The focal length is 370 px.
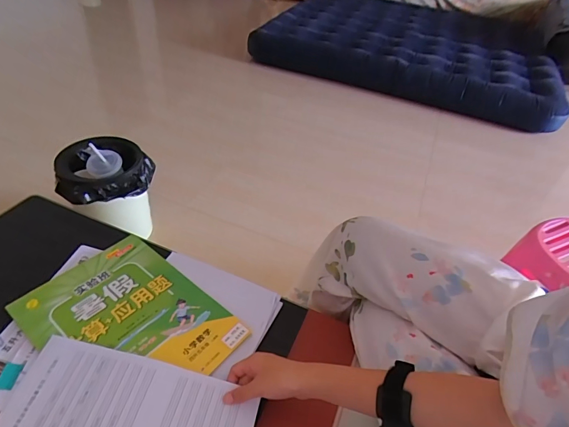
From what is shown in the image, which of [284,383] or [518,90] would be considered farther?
[518,90]

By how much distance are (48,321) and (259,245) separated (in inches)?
28.70

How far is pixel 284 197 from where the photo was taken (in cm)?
130.5

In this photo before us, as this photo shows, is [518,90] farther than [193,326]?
Yes

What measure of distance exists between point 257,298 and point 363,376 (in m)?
0.221

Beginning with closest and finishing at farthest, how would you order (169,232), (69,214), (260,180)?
(69,214), (169,232), (260,180)

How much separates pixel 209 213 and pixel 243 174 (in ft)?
0.684

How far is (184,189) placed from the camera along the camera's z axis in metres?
1.311

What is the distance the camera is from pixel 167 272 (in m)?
0.592

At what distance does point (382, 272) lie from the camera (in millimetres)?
504

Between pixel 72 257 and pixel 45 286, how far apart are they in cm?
7.7

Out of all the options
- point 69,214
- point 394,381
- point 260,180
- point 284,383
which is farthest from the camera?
point 260,180

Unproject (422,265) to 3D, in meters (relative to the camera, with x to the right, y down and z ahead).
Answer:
(0.179, 0.067, 0.475)

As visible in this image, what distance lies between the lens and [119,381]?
453 millimetres

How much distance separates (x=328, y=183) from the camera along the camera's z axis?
1345 millimetres

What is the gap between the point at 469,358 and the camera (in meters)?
0.429

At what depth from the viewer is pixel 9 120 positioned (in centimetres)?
143.7

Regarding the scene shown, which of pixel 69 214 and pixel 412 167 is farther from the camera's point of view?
pixel 412 167

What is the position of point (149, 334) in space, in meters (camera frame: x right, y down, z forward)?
(-0.188, 0.169, 0.513)

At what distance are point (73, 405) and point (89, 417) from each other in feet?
0.089

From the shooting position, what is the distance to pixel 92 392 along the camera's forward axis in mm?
446

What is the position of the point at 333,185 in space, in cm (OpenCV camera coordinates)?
(17.7, -10.0, 133.3)

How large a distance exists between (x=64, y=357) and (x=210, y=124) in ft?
4.228
